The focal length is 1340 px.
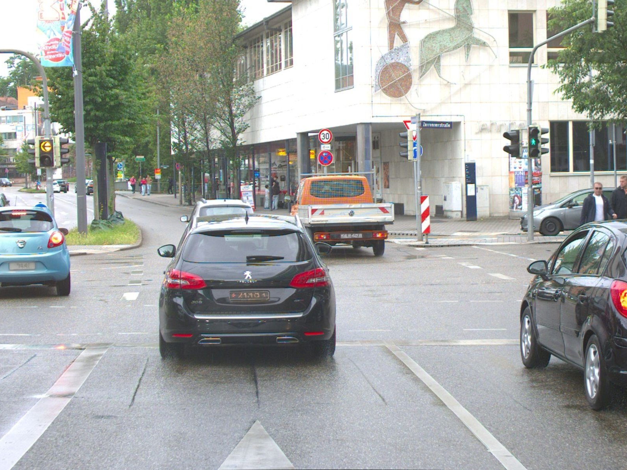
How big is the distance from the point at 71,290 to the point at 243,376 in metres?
10.3

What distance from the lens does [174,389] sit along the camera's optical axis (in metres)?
11.8

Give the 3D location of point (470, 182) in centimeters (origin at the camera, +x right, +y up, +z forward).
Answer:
(599, 197, 5102)

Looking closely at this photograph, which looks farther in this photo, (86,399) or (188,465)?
(86,399)

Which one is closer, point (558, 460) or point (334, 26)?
point (558, 460)

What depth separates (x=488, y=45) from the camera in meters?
51.1

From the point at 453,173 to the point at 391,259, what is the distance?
2289 cm

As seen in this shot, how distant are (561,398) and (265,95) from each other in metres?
66.3

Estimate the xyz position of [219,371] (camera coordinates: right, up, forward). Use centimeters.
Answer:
(-89, -128, 1274)

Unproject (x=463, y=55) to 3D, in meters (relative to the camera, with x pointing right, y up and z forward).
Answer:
(5.68, 6.79, 50.89)

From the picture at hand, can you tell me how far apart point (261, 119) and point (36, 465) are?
228 ft

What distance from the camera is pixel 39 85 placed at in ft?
143

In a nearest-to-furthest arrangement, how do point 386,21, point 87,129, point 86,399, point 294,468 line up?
point 294,468 → point 86,399 → point 87,129 → point 386,21

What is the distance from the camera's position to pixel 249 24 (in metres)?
74.1

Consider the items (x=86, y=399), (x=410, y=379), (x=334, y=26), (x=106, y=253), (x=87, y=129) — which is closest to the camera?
(x=86, y=399)

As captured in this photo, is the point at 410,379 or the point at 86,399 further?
the point at 410,379

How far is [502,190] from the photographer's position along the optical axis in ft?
169

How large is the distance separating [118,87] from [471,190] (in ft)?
47.7

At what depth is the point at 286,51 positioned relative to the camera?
7101 cm

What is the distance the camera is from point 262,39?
252 ft

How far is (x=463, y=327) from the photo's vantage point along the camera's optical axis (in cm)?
1684

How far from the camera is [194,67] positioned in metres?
75.3

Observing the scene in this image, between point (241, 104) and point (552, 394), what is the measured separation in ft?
208
